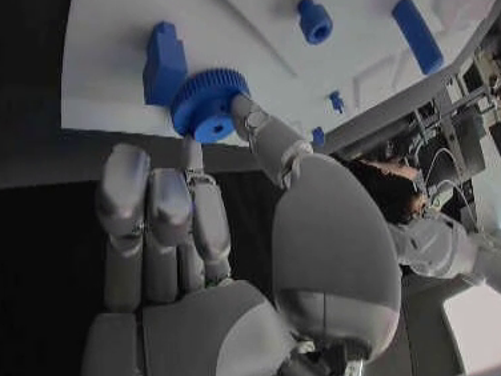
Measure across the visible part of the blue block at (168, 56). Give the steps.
Actual span ≈ 3.0 cm
Edge pixels: (160, 105), (173, 26)
Span in the image = √((173 − 160)² + (105 − 26)²) = 80 px
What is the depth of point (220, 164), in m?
0.321
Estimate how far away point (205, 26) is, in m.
0.076
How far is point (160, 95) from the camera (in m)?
0.070
